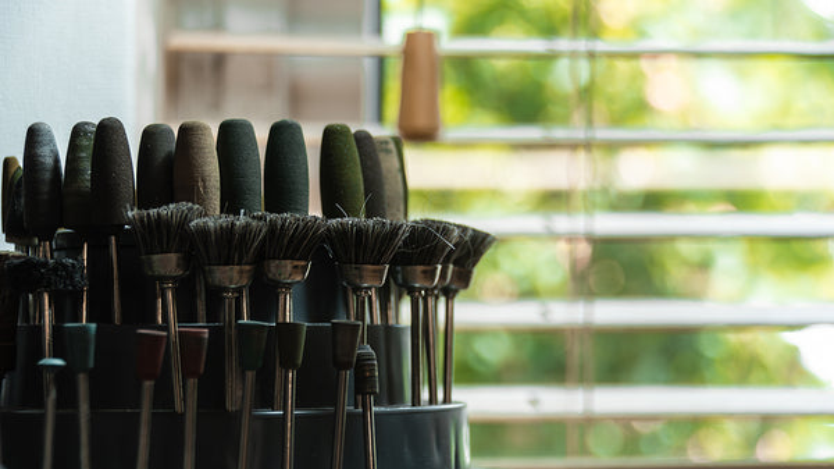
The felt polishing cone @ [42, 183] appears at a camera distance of 37.8 cm.
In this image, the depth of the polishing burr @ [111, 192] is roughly 37.3 cm.
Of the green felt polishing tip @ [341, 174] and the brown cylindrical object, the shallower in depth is the green felt polishing tip.
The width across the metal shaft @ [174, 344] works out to 0.2 cm.
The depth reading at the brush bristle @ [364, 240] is 37.0 cm.
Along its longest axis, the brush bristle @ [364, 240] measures 1.8 cm.
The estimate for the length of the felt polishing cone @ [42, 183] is 2.7 cm.
